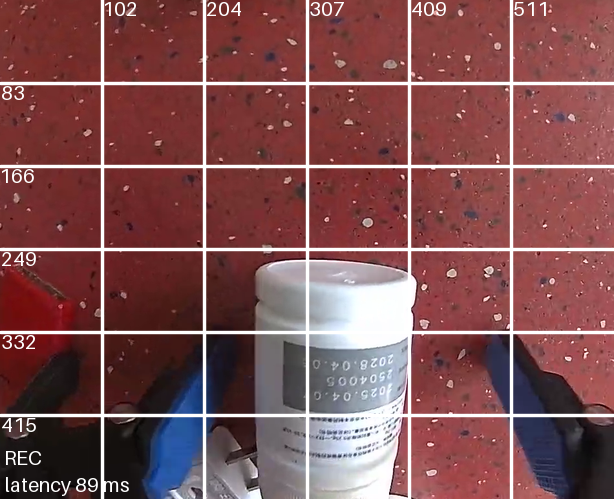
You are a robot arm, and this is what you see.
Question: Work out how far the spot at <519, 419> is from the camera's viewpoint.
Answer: ~86 millimeters.

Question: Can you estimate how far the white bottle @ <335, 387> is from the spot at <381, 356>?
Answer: ~12 millimeters.

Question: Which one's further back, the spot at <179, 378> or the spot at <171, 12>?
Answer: The spot at <171, 12>.

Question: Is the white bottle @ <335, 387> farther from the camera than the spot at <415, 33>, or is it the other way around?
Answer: The spot at <415, 33>.

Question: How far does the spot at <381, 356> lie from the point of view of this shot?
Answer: ~83 millimeters.

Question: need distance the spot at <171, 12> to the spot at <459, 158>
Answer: ~109 millimeters.

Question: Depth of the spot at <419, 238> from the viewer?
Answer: ~114 millimeters.

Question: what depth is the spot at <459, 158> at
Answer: ~110 millimeters.

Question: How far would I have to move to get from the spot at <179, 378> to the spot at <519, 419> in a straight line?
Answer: ~88 millimeters.

